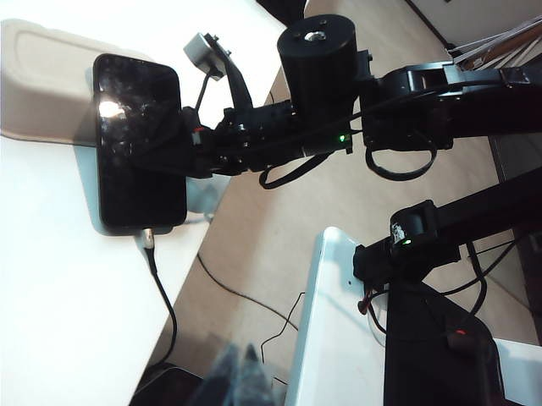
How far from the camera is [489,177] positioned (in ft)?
12.80

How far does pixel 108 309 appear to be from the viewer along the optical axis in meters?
0.33

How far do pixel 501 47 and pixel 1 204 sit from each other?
4.11 m

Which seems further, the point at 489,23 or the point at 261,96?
the point at 489,23

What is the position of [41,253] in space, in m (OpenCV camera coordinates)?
(-0.195, 0.041, 0.318)

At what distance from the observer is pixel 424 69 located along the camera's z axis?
308 millimetres

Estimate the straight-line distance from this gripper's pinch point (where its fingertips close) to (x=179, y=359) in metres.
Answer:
1.13

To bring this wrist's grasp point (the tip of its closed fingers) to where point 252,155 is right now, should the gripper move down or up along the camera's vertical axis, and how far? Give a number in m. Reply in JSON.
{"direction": "up", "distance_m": 0.082}

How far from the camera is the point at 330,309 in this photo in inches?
19.99

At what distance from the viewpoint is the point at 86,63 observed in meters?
0.37

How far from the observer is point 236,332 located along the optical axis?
127.4cm

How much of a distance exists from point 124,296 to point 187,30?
0.41 meters

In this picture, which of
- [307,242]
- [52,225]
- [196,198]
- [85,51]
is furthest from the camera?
[307,242]

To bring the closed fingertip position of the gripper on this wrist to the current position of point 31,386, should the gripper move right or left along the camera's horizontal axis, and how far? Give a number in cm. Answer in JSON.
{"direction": "left", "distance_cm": 16.8}

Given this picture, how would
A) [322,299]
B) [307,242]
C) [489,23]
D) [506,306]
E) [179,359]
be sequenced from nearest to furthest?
[322,299] < [179,359] < [307,242] < [506,306] < [489,23]

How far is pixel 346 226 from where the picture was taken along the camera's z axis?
1.96 m

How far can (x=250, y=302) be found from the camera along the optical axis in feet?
4.47

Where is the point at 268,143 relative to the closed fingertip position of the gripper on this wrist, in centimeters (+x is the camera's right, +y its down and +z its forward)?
(0.0, -9.2, 24.5)

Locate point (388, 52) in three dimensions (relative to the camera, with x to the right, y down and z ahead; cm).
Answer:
(84.0, -116.3, 294.9)

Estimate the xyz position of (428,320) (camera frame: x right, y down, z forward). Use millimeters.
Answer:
(246, 190, 630)

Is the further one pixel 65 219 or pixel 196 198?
pixel 196 198

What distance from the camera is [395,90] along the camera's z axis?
309 mm

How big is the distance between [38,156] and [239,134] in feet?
0.61

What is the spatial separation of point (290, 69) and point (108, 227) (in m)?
0.22

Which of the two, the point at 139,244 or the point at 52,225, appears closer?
the point at 52,225

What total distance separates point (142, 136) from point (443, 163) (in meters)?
3.24

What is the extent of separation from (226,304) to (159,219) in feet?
3.21
